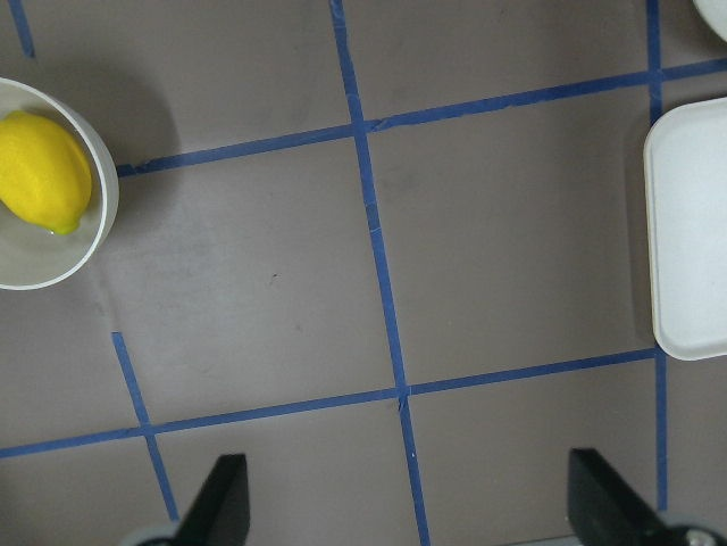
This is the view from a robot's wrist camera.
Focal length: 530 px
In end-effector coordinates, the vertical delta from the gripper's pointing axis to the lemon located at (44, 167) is 0.109 metres up.
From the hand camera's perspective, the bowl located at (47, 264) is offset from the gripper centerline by 0.035 metres up.
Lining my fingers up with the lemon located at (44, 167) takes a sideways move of 0.246 metres to the left.
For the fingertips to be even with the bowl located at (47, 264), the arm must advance 0.270 metres.
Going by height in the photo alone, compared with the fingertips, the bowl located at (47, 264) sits higher.
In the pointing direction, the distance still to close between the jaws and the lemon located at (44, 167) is 0.235 metres.
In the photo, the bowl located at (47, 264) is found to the left of the gripper.
